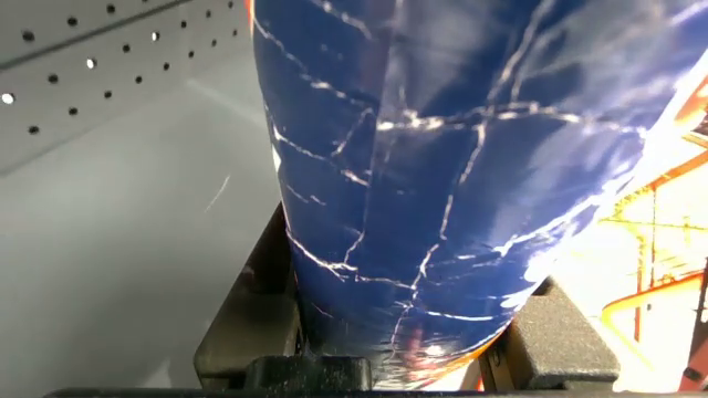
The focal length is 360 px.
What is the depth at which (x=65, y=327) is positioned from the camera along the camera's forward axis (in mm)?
159

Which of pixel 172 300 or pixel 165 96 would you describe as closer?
pixel 172 300

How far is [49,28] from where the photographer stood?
204mm

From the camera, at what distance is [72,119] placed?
0.23 metres

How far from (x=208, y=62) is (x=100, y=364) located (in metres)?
0.24

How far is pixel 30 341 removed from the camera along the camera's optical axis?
6.06 inches

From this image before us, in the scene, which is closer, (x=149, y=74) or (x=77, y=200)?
(x=77, y=200)

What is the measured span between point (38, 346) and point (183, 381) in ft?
0.20

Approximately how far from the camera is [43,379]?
14.6 cm

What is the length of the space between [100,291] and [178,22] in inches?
8.03

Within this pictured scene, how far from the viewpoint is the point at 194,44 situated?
0.29 metres

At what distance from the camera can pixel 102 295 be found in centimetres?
16.9

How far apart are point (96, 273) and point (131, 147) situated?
88mm

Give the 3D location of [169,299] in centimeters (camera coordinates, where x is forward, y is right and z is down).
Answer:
(17.3, -8.6, 4.3)

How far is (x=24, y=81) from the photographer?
8.16 inches

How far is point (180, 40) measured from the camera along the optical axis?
0.910 feet

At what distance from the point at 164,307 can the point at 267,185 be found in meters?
0.09

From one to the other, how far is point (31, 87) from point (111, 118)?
41 millimetres

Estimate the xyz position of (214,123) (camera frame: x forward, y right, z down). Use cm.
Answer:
(25.4, -9.6, -6.0)

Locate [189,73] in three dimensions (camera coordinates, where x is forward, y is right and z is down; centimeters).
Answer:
(28.4, -12.7, -10.7)
